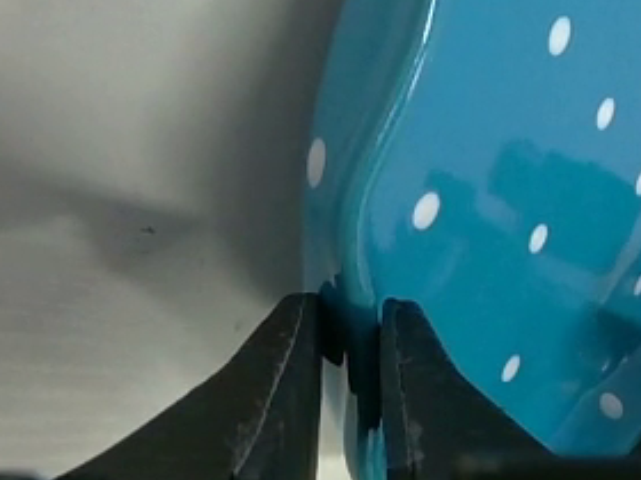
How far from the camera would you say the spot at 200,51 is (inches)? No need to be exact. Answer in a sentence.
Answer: The spot at 200,51 is at a depth of 6 in.
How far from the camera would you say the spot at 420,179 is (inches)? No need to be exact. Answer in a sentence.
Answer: The spot at 420,179 is at a depth of 6 in.
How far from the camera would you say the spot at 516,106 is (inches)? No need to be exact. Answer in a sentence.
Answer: The spot at 516,106 is at a depth of 7 in.
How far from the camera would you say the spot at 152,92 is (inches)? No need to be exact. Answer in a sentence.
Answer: The spot at 152,92 is at a depth of 6 in.
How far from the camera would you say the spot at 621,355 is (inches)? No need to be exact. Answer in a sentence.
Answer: The spot at 621,355 is at a depth of 10 in.
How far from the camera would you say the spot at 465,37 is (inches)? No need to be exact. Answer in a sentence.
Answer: The spot at 465,37 is at a depth of 6 in.
